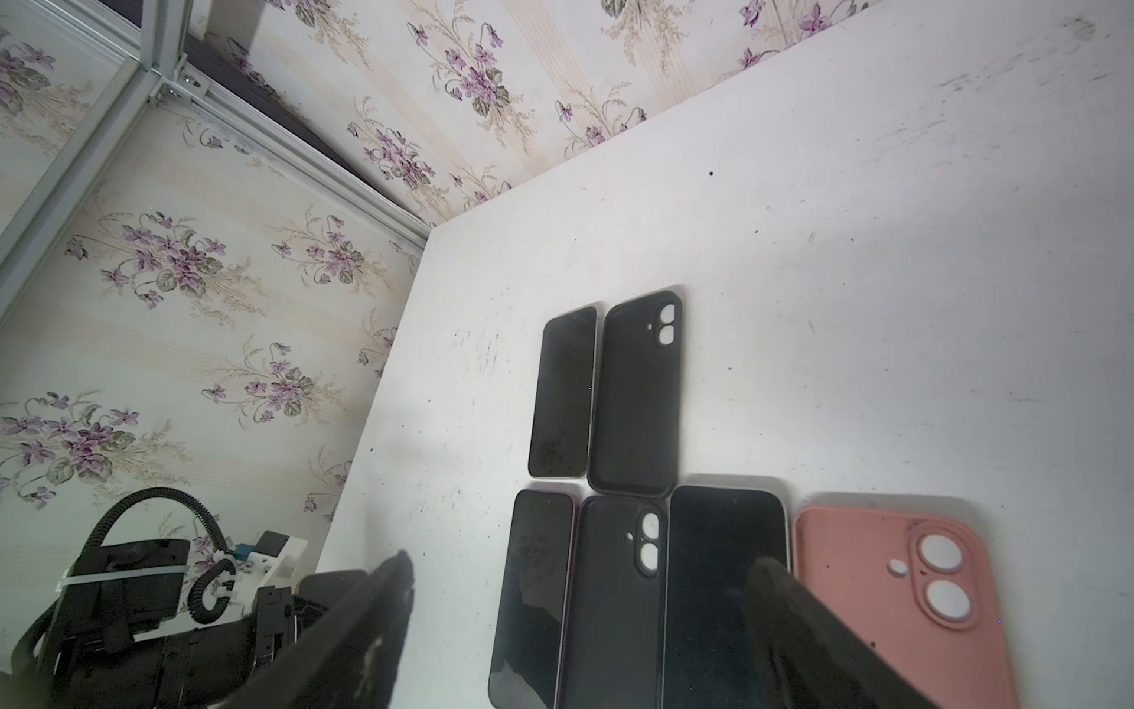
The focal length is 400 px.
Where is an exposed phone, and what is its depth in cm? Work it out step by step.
Pixel: (557, 456)
Opposite edges: (556, 477), (575, 310)
Apparent size = sqrt((575 - 556)^2 + (477 - 310)^2) = 168 px
True size ≈ 14.7 cm
Distance = focal length * true size / apparent size = 400 * 14.7 / 168 = 35.0 cm
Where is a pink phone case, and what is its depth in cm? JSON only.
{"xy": [947, 651], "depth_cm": 17.0}
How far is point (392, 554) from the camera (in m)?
0.46
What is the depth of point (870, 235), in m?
0.25
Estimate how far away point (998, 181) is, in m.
0.22
